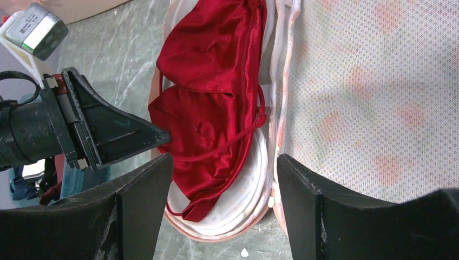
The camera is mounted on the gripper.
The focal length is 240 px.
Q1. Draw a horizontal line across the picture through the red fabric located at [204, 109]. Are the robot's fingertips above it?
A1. No.

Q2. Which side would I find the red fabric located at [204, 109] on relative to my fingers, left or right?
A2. Left.

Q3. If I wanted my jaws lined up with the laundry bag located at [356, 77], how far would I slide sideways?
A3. 11.1 centimeters to the right.

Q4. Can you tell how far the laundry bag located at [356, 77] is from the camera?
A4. 20.1 centimeters.

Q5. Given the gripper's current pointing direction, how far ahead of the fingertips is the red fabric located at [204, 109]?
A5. 10.0 centimeters.

